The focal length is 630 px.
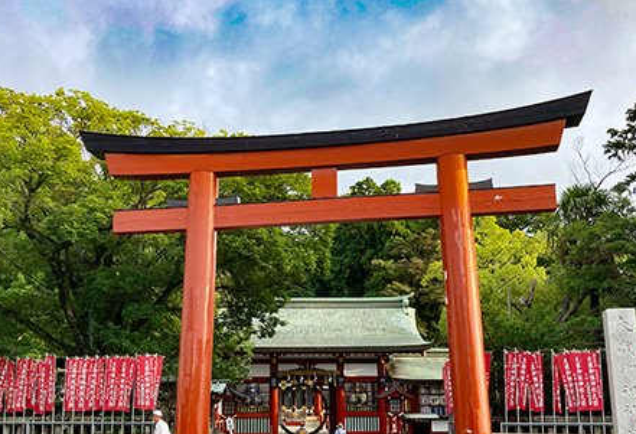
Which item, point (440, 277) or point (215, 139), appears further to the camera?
point (440, 277)

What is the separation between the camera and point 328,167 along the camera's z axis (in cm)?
1338

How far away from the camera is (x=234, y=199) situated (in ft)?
44.5

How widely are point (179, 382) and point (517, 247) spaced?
24.1 meters

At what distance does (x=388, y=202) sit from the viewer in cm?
1286

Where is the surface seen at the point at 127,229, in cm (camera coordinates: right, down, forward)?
(-409, 28, 1357)

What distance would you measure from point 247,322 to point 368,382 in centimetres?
1054

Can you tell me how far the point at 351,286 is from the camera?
55.4 m

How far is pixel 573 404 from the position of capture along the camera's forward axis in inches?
582

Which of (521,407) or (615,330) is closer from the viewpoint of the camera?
(615,330)

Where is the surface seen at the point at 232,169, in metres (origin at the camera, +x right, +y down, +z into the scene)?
(-1.84, -1.02, 13.67)

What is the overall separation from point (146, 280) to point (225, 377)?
4.55 metres

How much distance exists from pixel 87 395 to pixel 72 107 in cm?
882

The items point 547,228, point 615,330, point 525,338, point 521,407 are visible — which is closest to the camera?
point 615,330

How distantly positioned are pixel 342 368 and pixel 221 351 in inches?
370

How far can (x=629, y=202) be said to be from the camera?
18.8 meters

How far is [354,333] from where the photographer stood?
3017 cm

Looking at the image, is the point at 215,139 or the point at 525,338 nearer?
the point at 215,139

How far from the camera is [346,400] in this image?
2812cm

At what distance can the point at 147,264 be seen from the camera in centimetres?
1832

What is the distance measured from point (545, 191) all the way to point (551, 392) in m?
6.59

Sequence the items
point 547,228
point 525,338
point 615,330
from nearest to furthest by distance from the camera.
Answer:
point 615,330, point 525,338, point 547,228

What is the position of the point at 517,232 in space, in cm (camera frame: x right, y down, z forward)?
(1069, 86, 3372)
